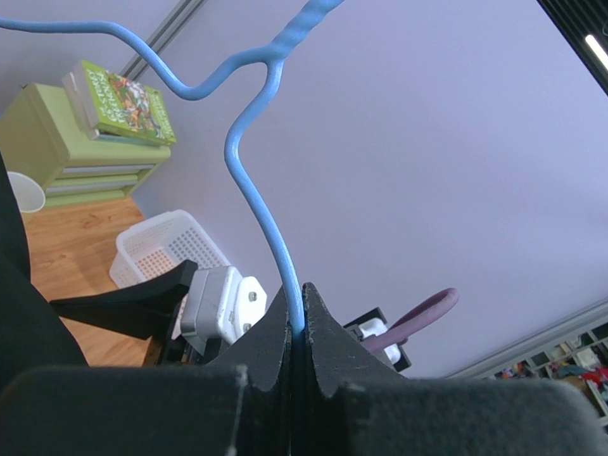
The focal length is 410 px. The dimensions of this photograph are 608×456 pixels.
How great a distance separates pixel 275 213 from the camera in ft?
3.143

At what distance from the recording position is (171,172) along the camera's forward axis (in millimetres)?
1027

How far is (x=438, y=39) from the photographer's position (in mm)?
786

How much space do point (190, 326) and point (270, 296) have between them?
799 millimetres

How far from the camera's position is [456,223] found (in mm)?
835

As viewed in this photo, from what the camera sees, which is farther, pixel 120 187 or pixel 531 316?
pixel 120 187

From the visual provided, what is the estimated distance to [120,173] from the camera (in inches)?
35.60

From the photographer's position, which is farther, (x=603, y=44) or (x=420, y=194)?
(x=603, y=44)

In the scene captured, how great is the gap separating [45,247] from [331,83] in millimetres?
653

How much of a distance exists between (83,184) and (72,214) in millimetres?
78

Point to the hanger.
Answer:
[274, 74]

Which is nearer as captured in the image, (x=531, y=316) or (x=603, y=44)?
(x=531, y=316)

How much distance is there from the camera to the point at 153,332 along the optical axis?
0.317 meters

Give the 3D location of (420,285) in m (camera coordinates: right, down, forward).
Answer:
(0.250, 0.125, 0.883)

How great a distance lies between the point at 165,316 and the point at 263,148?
685 millimetres

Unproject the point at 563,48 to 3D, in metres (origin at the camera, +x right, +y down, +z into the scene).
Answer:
(0.460, -0.318, 0.726)

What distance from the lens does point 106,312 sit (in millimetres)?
298

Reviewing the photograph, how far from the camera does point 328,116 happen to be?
87.9cm
